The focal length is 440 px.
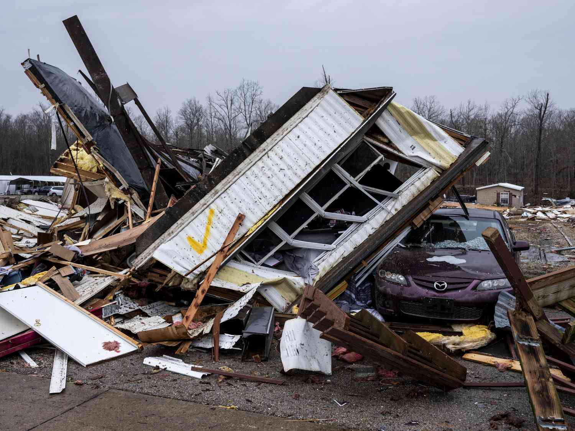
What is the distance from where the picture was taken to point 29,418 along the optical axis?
12.4 feet

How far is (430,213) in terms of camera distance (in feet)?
23.6

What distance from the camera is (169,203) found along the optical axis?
9016mm

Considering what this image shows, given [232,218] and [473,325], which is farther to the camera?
[232,218]

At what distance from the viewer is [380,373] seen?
4520mm

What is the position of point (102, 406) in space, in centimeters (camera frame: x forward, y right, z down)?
(399, -170, 175)

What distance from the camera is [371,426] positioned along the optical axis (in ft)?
11.4

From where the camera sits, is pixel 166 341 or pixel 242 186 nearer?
pixel 166 341

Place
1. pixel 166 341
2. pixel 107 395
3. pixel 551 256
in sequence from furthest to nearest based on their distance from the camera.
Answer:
pixel 551 256
pixel 166 341
pixel 107 395

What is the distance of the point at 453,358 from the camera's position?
4992 millimetres

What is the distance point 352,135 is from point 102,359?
468 centimetres

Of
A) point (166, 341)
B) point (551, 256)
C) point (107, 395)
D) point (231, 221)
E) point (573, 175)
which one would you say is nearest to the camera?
point (107, 395)

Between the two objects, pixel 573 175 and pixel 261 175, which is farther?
pixel 573 175

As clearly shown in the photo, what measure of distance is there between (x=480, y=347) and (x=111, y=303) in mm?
5056

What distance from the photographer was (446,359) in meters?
3.90

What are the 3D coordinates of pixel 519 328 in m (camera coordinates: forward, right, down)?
(3.34, 1.78, 0.86)

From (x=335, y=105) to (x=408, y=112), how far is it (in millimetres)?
1299

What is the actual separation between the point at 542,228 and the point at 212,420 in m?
22.2

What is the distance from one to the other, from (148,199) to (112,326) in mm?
4146

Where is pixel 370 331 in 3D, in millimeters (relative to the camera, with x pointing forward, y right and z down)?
(3967, 760, 1055)

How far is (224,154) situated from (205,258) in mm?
9827

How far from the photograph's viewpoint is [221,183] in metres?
6.76

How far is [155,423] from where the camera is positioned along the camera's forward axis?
3623 mm
